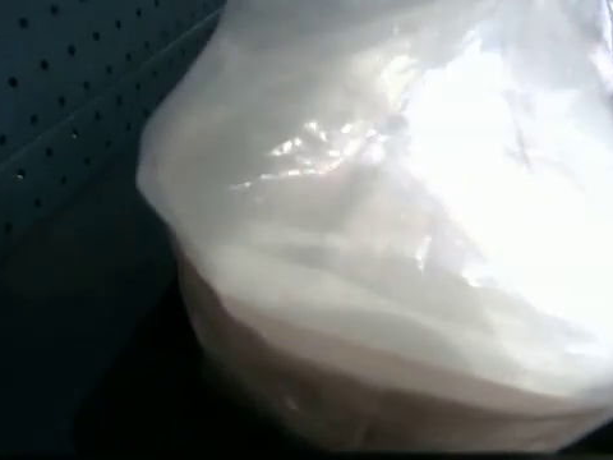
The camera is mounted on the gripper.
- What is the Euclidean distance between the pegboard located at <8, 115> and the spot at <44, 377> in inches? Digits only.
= 6
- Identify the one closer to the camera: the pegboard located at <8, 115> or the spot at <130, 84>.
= pegboard located at <8, 115>
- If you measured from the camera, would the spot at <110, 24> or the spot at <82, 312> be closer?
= spot at <82, 312>
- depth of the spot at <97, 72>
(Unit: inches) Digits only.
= 13
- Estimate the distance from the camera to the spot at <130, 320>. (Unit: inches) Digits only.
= 10
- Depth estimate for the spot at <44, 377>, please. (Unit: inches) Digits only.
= 9
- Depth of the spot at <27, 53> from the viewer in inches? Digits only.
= 11
